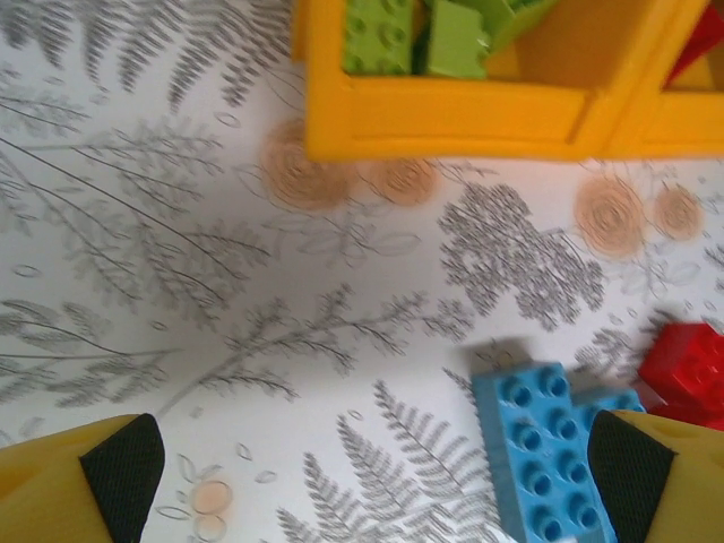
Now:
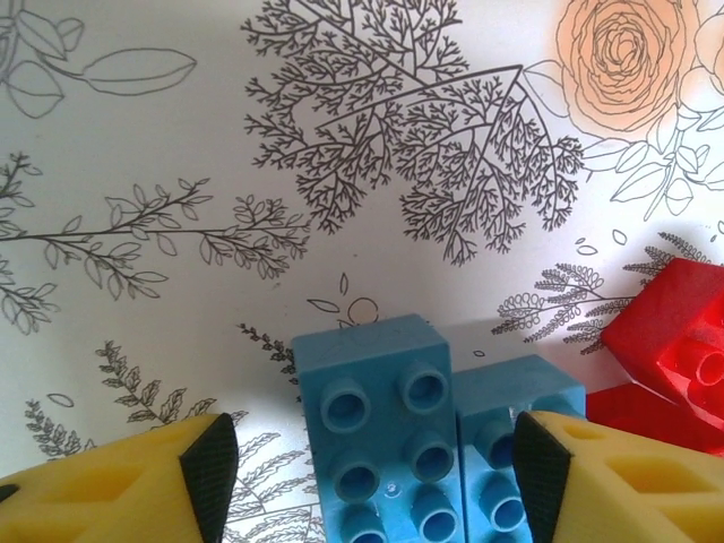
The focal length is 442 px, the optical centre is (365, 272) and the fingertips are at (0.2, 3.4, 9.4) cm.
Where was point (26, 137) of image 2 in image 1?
[349, 276]
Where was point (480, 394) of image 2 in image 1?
[579, 400]
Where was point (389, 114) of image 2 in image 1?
[506, 257]
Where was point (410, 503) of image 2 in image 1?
[559, 462]
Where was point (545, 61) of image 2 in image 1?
[572, 226]
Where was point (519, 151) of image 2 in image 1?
[569, 270]
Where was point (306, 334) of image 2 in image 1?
[477, 373]
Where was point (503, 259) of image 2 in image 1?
[573, 328]
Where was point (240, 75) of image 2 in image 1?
[438, 243]
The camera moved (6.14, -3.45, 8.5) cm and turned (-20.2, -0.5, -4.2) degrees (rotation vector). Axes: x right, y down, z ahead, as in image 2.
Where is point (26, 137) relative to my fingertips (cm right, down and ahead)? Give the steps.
In image 1: (349, 276)
Lens distortion: small
With the camera's turn undone = (349, 276) rotated by (20.2, 0.5, 4.2) degrees = (358, 113)
Shift in x = 358 - 26 = 332 px
Pixels from centre = 358 - 365 = -7 px
Depth = (focal length * move right - pixels from centre * move ahead) / shift = (442 * 6.14 - (-7) * 8.5) / 332 = (2713.88 - (-59.5)) / 332 = 2773.38 / 332 = 8.4 cm
Right of the camera = (x - centre x) * depth / focal length = (26 - 365) * 8.4 / 442 = -6.4 cm
Down from the camera = (y - centre y) * depth / focal length = (137 - 272) * 8.4 / 442 = -2.6 cm
From the fingertips = (right, down, depth) - fingertips = (-6.4, -2.6, 8.4) - (0.2, 3.4, 9.4) = (-6.6, -6.0, -1.0) cm
Would the fingertips close on that exact spot? no
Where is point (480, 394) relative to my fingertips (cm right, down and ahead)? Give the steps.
In image 1: (579, 400)
Lens distortion: small
With the camera's turn undone = (579, 400) rotated by (20.2, 0.5, 4.2) degrees = (571, 256)
Shift in y = 256 - 394 = -138 px
Pixels from centre = 256 - 272 = -16 px
Depth = (focal length * move down - pixels from centre * move ahead) / shift = (442 * (-3.45) - (-16) * 8.5) / (-138) = (-1524.9 - (-136)) / (-138) = -1388.9 / (-138) = 10.1 cm
Right of the camera = (x - centre x) * depth / focal length = (480 - 365) * 10.1 / 442 = 2.6 cm
Down from the camera = (y - centre y) * depth / focal length = (394 - 272) * 10.1 / 442 = 2.8 cm
From the fingertips = (right, down, depth) - fingertips = (2.6, 2.8, 10.1) - (0.2, 3.4, 9.4) = (2.4, -0.6, 0.7) cm
Would the fingertips close on that exact spot? maybe
